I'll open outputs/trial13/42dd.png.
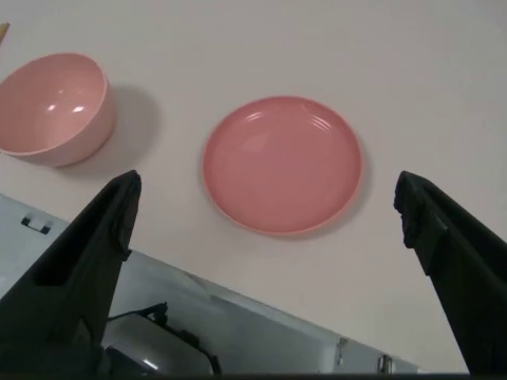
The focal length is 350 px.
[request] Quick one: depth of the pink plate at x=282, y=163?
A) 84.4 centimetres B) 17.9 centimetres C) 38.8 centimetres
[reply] C)
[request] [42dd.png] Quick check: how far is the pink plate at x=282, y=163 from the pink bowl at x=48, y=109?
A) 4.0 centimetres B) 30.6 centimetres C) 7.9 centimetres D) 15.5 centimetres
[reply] B)
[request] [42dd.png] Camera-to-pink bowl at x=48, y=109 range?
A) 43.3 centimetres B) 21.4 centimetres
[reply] A)
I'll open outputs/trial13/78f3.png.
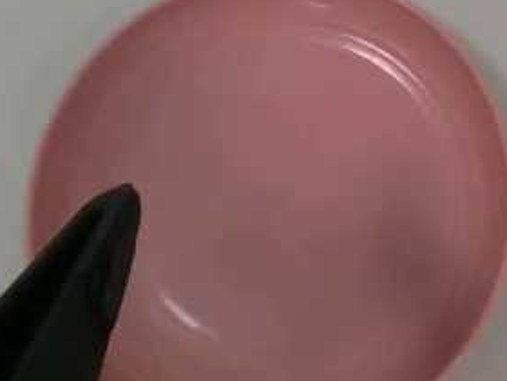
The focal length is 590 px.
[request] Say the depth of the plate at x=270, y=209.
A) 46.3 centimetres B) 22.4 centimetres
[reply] B)
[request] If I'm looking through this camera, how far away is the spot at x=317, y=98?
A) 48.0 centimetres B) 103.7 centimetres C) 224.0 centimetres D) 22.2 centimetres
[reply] D)
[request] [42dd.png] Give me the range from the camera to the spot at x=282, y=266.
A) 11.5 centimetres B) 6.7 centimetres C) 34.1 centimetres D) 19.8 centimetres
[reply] C)
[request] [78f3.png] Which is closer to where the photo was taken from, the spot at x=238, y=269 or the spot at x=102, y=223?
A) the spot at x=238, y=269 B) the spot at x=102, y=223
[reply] B)
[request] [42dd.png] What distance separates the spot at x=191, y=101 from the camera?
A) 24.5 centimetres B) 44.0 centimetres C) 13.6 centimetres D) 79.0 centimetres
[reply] B)
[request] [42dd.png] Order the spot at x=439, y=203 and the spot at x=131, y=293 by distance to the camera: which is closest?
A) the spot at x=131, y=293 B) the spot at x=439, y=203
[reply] B)
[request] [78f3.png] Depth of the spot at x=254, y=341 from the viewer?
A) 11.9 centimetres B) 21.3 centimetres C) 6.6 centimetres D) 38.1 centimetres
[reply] B)
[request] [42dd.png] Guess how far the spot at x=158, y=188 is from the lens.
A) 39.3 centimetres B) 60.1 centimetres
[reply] A)
